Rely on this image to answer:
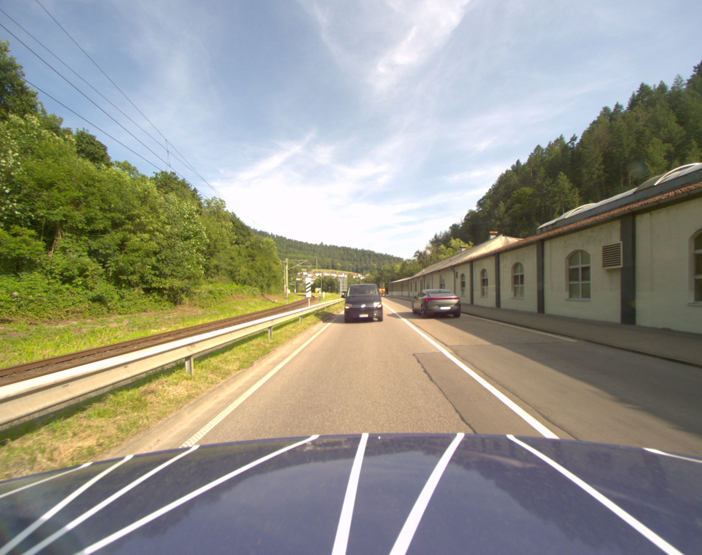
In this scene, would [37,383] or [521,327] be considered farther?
[521,327]

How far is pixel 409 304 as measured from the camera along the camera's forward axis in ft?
104

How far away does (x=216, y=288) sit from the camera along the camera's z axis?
35.3 m

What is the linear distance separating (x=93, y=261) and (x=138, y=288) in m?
3.28

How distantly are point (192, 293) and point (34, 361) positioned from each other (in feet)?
63.4

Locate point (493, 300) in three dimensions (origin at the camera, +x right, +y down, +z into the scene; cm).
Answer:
(1043, 170, 1993)

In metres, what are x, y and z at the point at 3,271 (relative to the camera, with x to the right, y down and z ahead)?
(-18.53, -0.23, 16.22)

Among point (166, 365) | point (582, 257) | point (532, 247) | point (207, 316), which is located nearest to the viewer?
point (166, 365)

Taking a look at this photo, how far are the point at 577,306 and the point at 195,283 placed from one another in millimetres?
28980

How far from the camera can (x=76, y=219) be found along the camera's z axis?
17.3m

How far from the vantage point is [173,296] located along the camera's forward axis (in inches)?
988

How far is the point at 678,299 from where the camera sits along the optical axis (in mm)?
7724

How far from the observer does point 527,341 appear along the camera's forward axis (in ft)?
27.3

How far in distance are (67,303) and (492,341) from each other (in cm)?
2108

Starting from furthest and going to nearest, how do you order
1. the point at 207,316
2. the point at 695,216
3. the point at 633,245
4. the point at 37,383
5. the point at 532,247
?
the point at 207,316
the point at 532,247
the point at 633,245
the point at 695,216
the point at 37,383

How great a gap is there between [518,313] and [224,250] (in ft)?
177

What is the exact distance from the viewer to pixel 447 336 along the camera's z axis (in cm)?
972

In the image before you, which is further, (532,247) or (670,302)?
(532,247)

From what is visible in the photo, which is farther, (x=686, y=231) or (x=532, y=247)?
(x=532, y=247)

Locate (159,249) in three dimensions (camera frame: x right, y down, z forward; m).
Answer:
(-14.73, -2.10, 22.94)

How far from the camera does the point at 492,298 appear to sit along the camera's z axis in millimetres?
20029

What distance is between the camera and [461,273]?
88.8ft

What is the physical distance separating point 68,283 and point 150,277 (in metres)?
5.53
